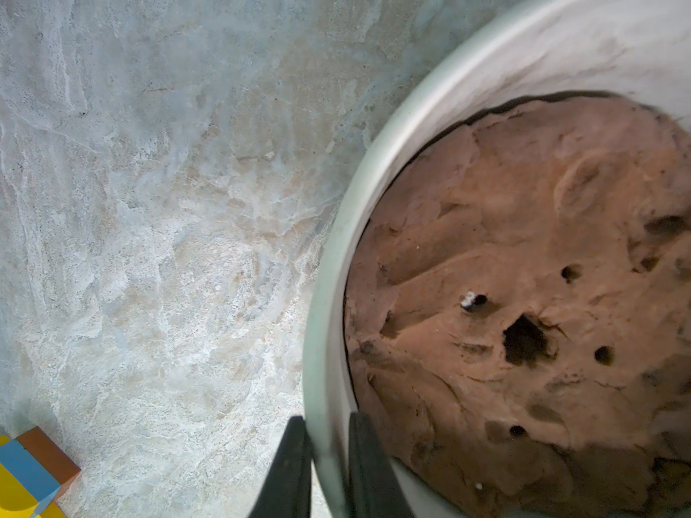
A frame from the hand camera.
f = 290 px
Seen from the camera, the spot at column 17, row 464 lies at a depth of 24.7 centimeters.
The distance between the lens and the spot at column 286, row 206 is 25.3 centimeters.
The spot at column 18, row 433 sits 27.9 centimeters from the camera.
